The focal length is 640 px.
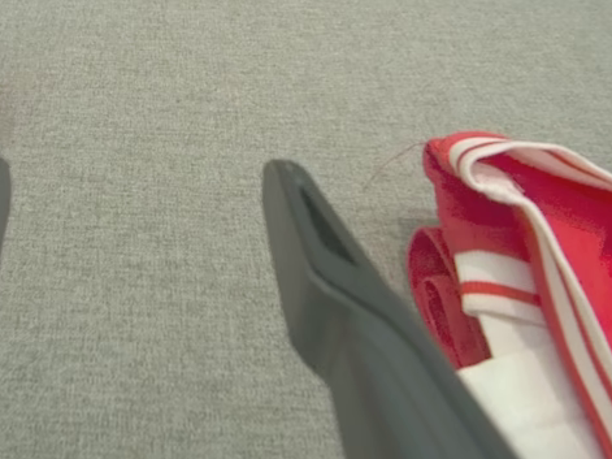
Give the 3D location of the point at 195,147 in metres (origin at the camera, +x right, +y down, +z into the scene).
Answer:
(-0.040, -0.030, 0.237)

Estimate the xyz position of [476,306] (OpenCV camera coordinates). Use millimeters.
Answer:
(42, 19, 186)

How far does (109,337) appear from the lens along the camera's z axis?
17.9 cm

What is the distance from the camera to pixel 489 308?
18.6cm

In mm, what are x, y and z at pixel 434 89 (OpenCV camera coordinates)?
(53, -61, 292)

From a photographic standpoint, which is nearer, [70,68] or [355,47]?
[70,68]

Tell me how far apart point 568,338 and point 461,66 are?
0.17m

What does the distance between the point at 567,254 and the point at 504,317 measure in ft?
0.07

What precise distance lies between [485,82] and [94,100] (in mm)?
171

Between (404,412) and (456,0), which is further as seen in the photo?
(456,0)

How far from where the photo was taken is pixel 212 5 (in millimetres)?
314

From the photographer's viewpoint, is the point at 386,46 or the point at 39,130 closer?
the point at 39,130

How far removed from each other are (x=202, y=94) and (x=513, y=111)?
5.05 inches

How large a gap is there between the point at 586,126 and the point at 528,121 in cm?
2.4

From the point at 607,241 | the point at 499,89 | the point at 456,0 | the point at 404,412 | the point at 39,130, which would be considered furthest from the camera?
the point at 456,0

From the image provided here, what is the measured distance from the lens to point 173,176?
0.735ft

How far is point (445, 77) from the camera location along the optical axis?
301mm

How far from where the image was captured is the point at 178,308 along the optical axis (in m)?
0.19

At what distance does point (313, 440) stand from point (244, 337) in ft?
0.10

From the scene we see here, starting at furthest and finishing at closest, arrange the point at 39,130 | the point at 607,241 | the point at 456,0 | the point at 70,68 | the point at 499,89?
the point at 456,0, the point at 499,89, the point at 70,68, the point at 39,130, the point at 607,241

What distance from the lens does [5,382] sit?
0.16 meters

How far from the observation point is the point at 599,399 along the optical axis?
0.17 metres

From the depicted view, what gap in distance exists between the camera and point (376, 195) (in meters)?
0.24
